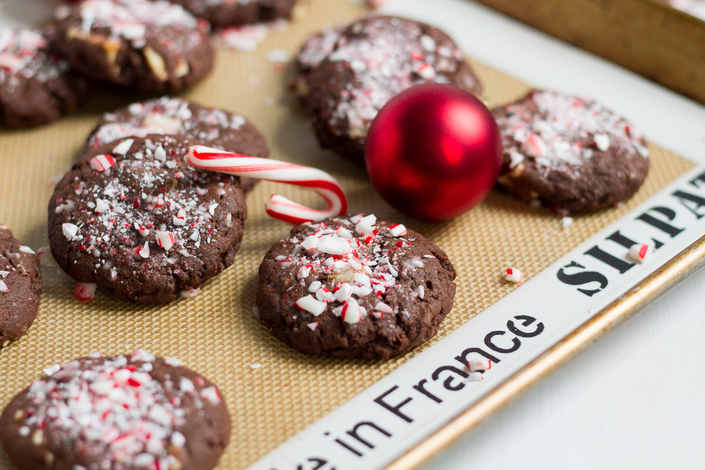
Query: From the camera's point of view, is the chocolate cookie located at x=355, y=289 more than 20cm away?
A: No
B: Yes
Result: B
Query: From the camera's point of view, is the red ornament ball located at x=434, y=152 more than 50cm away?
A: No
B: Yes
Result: A
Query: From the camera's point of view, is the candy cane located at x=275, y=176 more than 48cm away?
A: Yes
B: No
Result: B
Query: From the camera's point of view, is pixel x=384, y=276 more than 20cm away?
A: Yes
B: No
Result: A
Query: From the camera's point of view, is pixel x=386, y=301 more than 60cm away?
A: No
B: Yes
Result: A
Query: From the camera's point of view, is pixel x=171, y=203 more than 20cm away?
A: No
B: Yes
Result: B
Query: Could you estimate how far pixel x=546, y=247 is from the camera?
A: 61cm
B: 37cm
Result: B
